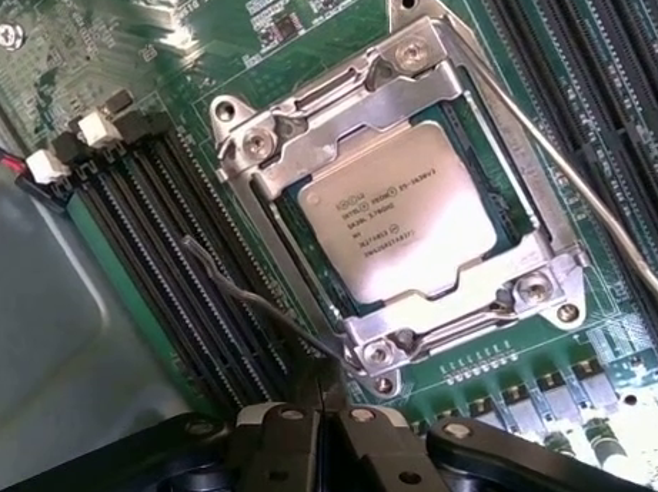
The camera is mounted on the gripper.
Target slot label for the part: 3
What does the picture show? It shows a gripper in front of a green motherboard with a processor in its socket.
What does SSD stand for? Solid-state drive
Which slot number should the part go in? The part should go in slot 3.
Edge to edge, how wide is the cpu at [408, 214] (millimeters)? Approx. 44 mm
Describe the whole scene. A green computer motherboard is seen close up, with a silver processor sitting in a metal socket frame. Thin metal levers stick out on either side of the frame, and long dark slots run along both sides. The black jaws of a gripper reach in from the bottom edge.
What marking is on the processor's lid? It has small dark lines of printed text, including the words Intel Xeon.
